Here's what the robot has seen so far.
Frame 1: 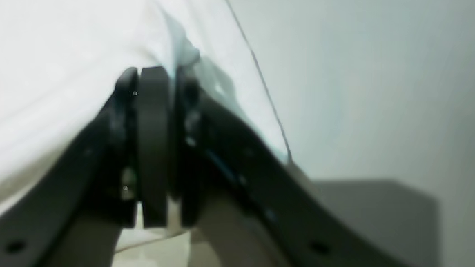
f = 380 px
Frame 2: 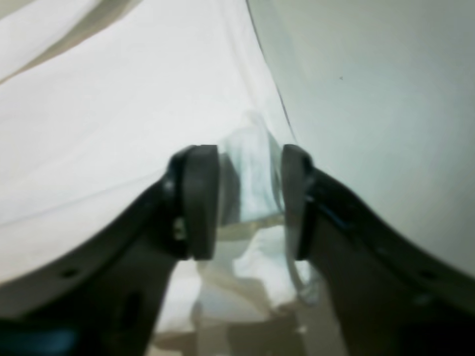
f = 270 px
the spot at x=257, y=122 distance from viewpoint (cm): 15.3
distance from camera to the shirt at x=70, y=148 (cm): 18.2
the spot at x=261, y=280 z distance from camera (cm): 12.9
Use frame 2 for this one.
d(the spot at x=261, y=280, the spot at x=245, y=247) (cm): 1.7
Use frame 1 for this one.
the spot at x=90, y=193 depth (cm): 7.0
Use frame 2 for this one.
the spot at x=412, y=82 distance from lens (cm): 13.8
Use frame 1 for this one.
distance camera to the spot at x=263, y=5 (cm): 16.7
